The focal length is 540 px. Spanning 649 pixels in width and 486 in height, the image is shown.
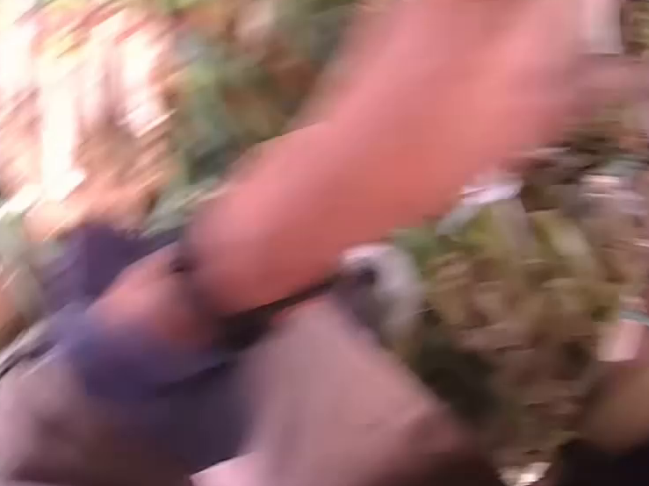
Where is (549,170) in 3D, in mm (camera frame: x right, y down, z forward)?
(351, -112, 789)

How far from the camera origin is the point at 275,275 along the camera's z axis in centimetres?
21.0

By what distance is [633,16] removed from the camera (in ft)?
2.69

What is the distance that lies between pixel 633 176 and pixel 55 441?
858 millimetres

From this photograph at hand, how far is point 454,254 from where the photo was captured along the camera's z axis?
1.980 ft

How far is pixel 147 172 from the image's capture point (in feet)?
2.77

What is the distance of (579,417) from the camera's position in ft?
1.93

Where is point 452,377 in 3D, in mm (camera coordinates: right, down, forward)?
(143, 153, 586)

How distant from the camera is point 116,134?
779 mm

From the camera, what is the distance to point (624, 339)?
73.0cm

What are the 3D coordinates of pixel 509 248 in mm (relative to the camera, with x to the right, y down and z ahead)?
(212, 7, 597)

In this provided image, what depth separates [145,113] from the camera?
2.611 feet

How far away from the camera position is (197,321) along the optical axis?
0.718 ft
